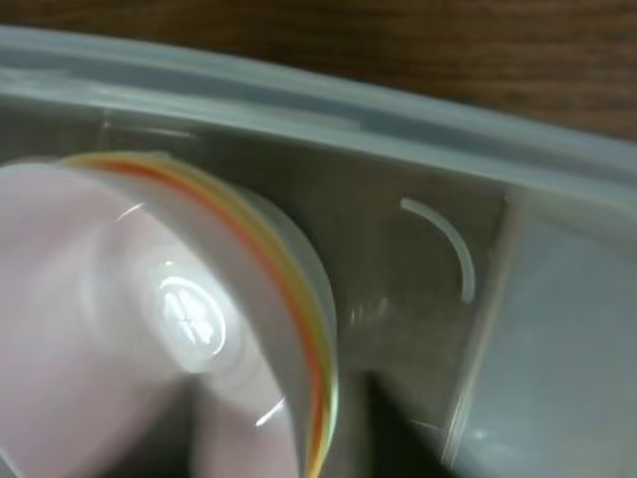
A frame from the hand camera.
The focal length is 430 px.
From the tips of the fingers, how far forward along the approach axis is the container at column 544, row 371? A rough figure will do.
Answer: About 4 cm.
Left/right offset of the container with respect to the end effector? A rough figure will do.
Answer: Right: 9 cm.
